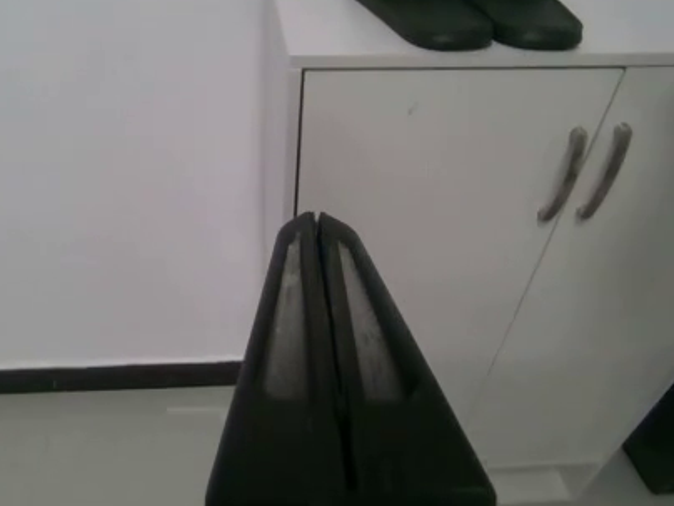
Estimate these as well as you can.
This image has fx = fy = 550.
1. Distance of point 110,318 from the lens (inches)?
Approximately 32 inches.
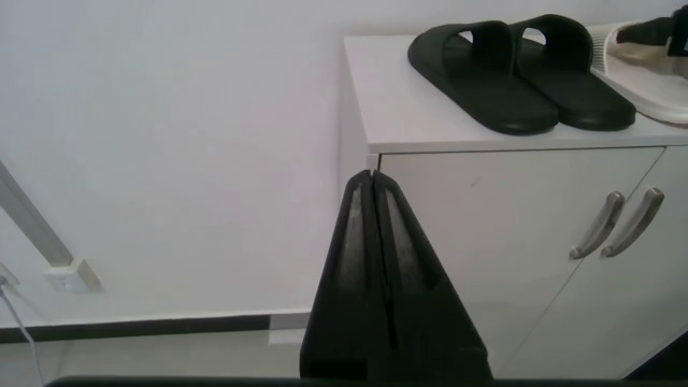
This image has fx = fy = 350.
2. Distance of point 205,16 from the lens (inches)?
Approximately 17 inches.
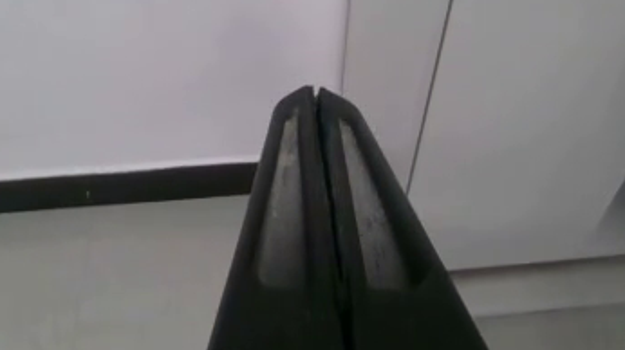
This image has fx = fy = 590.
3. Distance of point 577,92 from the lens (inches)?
Approximately 20 inches.
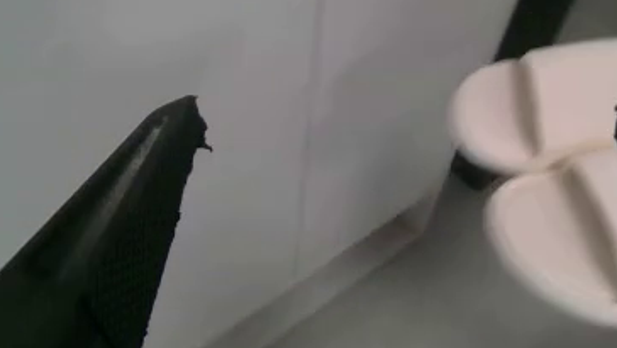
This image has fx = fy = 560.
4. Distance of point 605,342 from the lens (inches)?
Approximately 31 inches.
